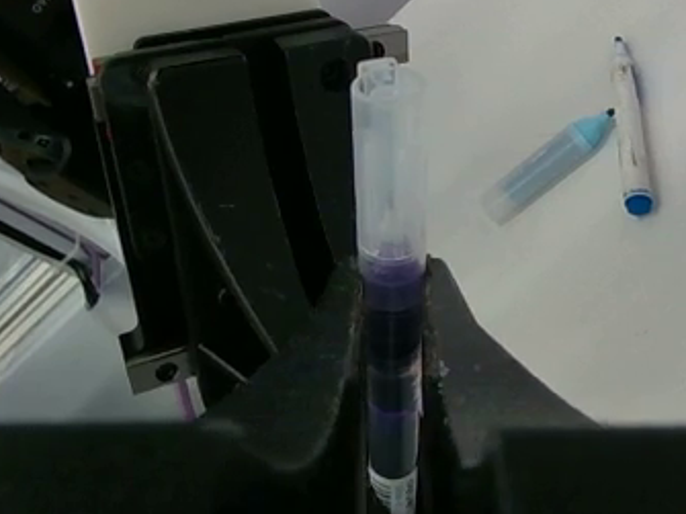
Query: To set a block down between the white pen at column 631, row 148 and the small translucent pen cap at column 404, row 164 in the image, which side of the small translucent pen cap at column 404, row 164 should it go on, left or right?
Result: Right
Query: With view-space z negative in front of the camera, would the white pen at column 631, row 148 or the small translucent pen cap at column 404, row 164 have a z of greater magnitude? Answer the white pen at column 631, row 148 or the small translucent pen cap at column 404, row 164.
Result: The white pen
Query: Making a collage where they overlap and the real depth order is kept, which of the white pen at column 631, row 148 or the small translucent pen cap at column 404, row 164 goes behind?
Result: The white pen
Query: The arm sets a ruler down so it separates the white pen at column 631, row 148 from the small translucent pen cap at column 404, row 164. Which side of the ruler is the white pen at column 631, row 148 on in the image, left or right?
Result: Right
